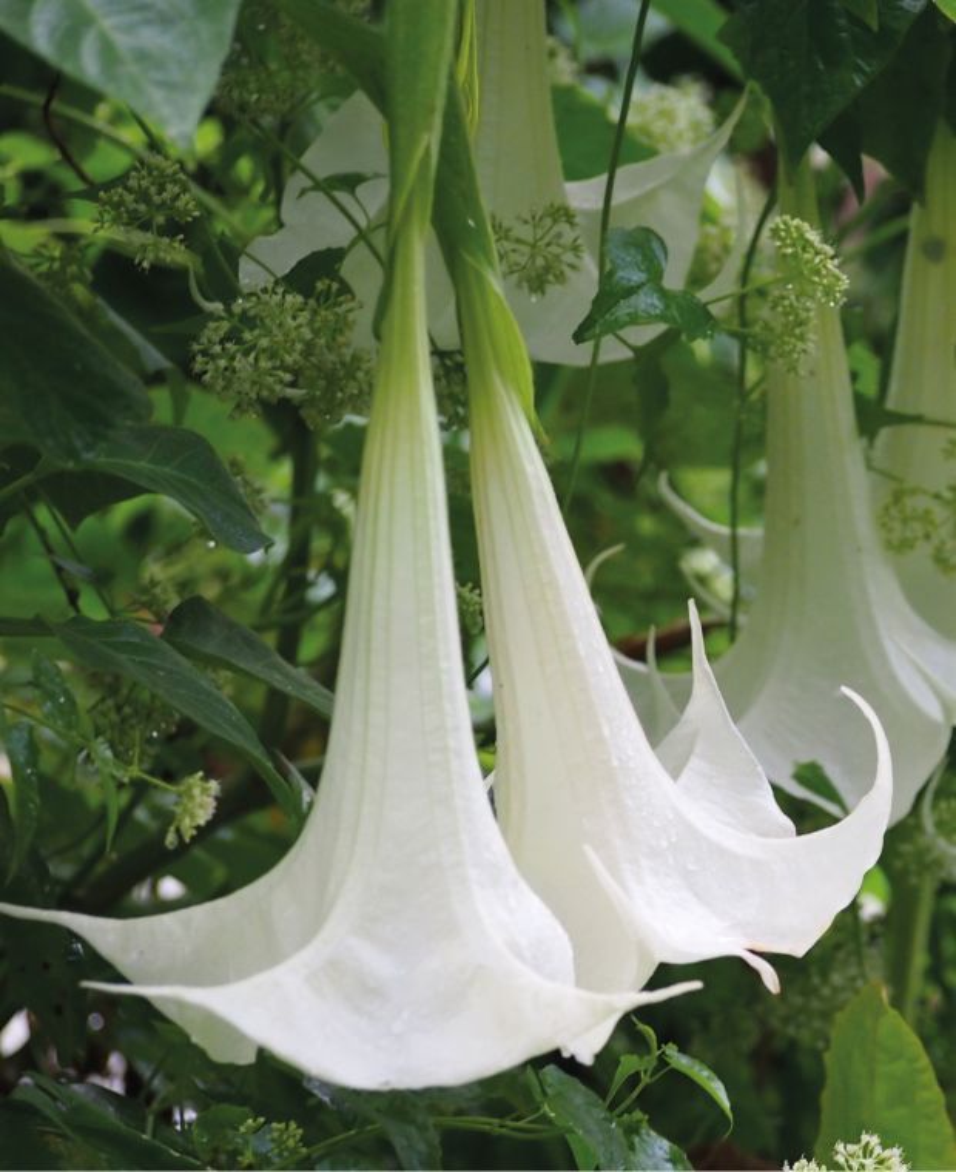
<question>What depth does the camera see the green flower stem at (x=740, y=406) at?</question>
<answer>109 cm</answer>
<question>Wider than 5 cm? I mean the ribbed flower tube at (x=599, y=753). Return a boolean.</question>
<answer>true</answer>
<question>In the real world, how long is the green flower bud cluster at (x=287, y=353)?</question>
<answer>6 cm</answer>
